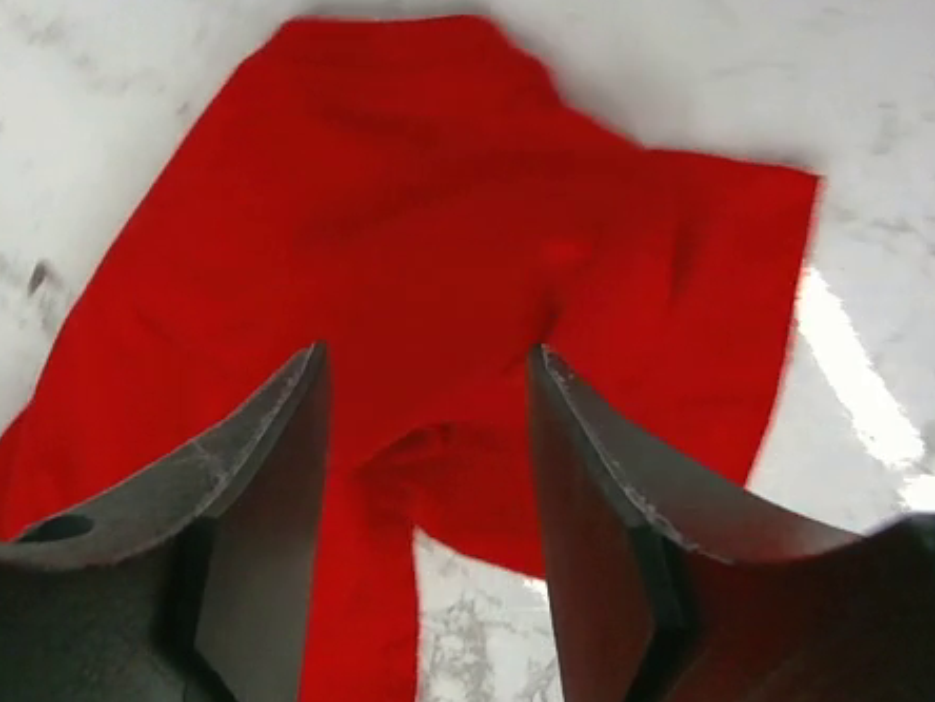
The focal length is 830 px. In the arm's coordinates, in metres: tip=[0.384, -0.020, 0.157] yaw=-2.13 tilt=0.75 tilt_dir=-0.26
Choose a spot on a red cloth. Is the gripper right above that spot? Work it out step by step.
Red cloth: pixel (390, 192)
Where the gripper would land: (530, 257)
Offset right in the picture ≈ -0.047 m
Offset up in the picture ≈ 0.021 m
Picture right, in the arm's axes = (cos(yaw), sin(yaw)) = (cos(-2.13), sin(-2.13)) = (-0.531, -0.848)
Picture up, in the arm's axes = (-sin(yaw), cos(yaw)) = (0.848, -0.531)
Move = offset right × picture right + offset up × picture up = -0.047 × (-0.531, -0.848) + 0.021 × (0.848, -0.531) = (0.043, 0.029) m
New position = tip + move = (0.384, -0.020) + (0.043, 0.029) = (0.427, 0.009) m
Distance to move = √(0.043² + 0.029²) = 0.052 m
Lined up (within 0.02 m)? 0.052 ≥ 0.02, so no
